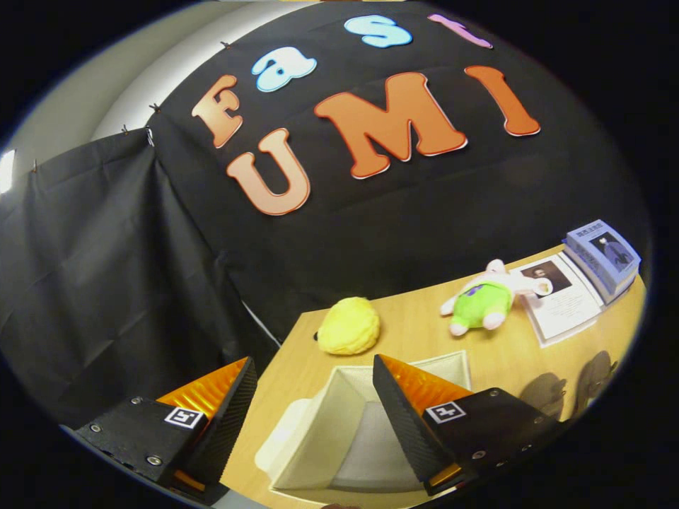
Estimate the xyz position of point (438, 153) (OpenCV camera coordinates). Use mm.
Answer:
(284, -326, 554)

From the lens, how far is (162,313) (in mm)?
661

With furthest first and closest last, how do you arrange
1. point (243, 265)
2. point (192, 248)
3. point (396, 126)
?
point (243, 265)
point (192, 248)
point (396, 126)

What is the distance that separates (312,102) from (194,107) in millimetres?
541

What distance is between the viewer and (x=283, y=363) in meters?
0.58

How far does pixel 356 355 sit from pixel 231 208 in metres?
0.75

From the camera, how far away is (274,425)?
35.5cm

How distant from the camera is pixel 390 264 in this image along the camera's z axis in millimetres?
760

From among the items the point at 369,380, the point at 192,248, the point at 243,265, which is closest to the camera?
the point at 369,380

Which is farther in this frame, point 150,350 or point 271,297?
point 271,297

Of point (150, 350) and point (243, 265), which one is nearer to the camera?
point (150, 350)

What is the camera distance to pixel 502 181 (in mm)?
527

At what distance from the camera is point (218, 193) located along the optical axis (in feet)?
2.66

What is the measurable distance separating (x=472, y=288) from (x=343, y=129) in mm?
582

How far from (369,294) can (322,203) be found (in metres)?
0.41

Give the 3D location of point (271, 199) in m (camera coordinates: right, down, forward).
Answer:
(-0.232, -0.223, 0.769)

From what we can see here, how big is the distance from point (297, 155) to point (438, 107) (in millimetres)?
472

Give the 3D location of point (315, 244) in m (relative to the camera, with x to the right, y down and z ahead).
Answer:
(-0.082, -0.041, 0.806)

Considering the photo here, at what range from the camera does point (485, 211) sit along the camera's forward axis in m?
0.59

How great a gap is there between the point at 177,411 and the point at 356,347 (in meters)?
0.48

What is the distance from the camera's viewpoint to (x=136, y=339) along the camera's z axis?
0.54 m

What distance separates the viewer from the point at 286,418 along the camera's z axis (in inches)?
14.47

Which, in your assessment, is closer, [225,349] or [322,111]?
[322,111]
